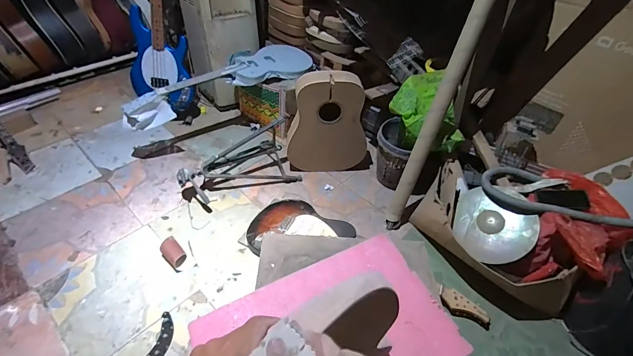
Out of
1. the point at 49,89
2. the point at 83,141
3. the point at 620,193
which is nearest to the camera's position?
the point at 620,193

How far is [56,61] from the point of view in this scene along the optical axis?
1891 mm

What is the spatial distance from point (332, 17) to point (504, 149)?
40.79 inches

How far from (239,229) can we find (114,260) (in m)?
0.471

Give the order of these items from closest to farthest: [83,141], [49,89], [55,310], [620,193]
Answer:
1. [55,310]
2. [620,193]
3. [83,141]
4. [49,89]

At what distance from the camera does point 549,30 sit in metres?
1.331

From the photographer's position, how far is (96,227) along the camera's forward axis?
132.4 cm

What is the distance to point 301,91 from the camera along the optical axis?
131.4 cm

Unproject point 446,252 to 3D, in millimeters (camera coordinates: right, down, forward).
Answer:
(522, 300, 1299)

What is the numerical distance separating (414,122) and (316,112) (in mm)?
406

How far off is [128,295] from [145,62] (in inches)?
44.52

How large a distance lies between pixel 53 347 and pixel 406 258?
111.7cm

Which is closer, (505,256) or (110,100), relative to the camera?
(505,256)

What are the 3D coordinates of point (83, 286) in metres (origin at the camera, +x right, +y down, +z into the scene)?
(-0.835, 0.386, 1.156)

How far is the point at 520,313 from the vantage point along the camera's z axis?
1147 mm

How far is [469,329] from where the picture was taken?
45.09 inches

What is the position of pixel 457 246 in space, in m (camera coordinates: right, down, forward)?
(0.516, 0.250, 1.183)

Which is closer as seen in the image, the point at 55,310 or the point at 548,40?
the point at 55,310

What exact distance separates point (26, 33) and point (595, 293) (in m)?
2.814

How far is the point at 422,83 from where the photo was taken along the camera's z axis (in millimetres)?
1358

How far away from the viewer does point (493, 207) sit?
3.920 feet

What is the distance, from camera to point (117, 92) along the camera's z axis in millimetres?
2047

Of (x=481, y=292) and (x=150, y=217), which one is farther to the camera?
(x=150, y=217)
